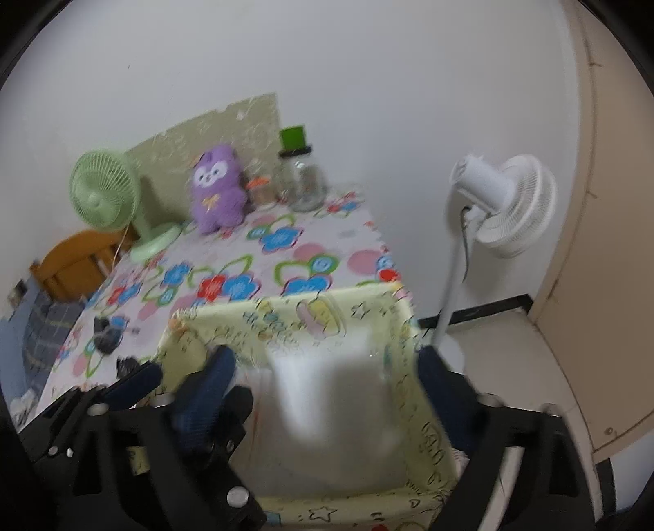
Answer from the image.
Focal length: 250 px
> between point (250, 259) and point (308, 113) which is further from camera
Point (308, 113).
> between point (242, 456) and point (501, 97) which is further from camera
Point (501, 97).
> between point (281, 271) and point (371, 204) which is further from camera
Point (371, 204).
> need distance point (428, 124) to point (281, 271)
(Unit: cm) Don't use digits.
Fifty-five centimetres.
